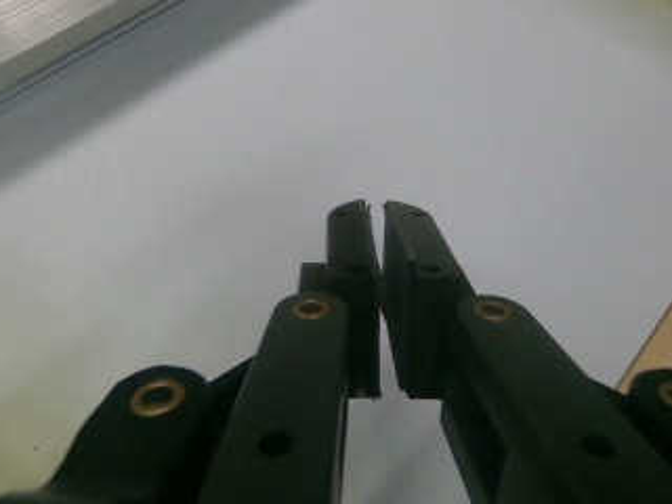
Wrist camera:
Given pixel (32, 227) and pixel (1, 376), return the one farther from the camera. That would be pixel (32, 227).
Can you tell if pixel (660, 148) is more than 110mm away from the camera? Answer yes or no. yes
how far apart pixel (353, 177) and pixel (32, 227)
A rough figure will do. Straight line: 120mm.
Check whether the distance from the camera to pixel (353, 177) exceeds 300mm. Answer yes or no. no
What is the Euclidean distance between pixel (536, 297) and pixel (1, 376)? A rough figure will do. 173mm
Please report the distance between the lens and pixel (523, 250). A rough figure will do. Roughly 160mm.
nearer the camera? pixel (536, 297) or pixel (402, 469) Pixel (402, 469) is closest.
